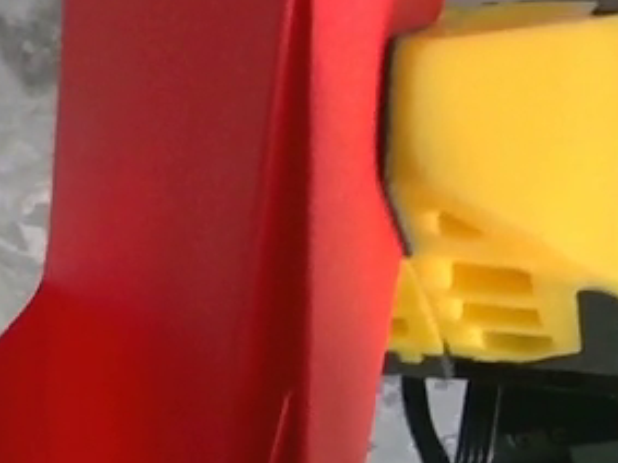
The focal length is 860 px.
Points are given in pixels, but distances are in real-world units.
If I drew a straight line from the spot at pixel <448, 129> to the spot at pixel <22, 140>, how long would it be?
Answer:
around 381 millimetres
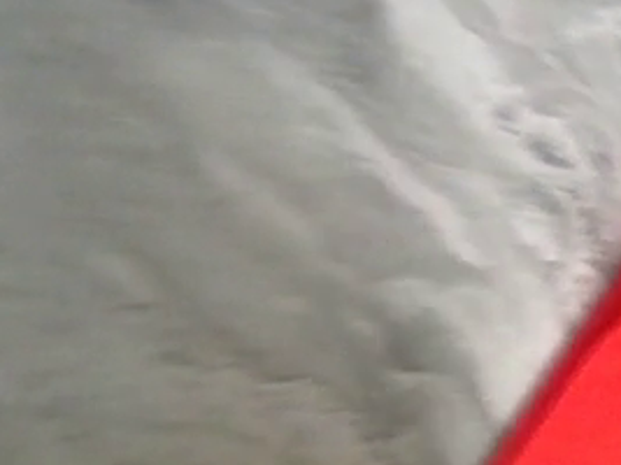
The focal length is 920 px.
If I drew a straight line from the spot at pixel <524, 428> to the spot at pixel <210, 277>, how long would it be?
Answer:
around 43 millimetres
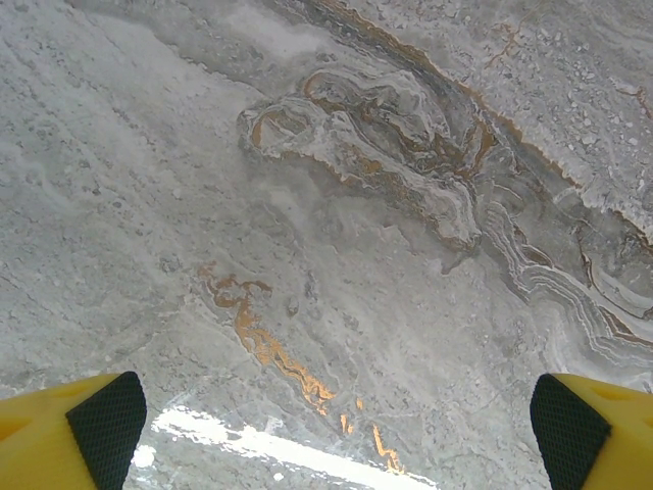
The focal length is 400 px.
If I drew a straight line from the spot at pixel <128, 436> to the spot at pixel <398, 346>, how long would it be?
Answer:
around 102 millimetres
